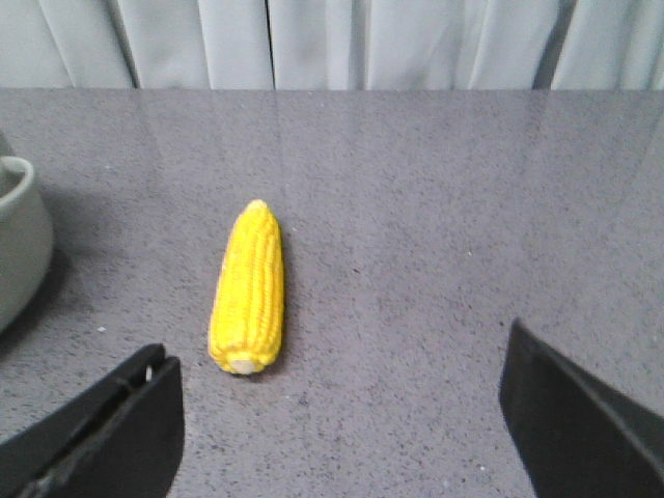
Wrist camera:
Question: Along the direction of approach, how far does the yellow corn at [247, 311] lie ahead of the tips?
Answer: About 21.8 centimetres, forward only.

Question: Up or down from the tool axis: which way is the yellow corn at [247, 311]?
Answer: Move down.

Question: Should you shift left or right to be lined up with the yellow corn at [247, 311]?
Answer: Left, I think.

